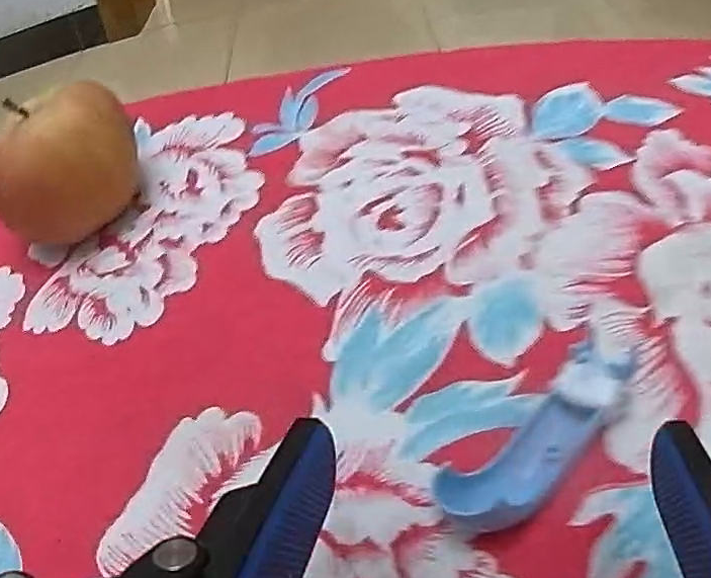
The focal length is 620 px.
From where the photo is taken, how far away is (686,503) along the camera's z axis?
0.088 meters

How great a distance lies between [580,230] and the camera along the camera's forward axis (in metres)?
0.217

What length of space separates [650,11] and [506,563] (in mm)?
1648

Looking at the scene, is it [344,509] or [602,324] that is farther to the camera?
[602,324]

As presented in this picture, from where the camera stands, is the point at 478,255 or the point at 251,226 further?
the point at 251,226

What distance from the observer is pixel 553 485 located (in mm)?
152

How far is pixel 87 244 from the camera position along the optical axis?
25.4cm

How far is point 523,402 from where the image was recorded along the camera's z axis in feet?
0.584

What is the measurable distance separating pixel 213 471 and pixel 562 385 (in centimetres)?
10.6

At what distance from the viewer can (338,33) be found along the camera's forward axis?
145.0 centimetres

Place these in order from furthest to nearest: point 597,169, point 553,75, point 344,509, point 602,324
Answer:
point 553,75
point 597,169
point 602,324
point 344,509

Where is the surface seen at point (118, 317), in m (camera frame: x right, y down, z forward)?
(-0.091, 0.011, 0.225)

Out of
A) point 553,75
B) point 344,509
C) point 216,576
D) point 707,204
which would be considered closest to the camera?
point 216,576

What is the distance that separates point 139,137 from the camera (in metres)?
0.301

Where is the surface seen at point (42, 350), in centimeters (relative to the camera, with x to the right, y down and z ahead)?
(-12.4, 2.4, 22.1)

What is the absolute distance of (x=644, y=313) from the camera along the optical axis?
0.624 feet

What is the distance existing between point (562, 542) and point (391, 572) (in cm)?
4.6

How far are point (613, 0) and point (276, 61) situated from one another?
0.903 metres

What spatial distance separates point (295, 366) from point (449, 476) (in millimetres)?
65

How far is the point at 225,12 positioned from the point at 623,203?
165.2 cm

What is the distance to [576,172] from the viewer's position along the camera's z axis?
23.7cm

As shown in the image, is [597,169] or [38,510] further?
[597,169]

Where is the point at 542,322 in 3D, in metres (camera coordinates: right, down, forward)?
(0.060, 0.011, 0.195)
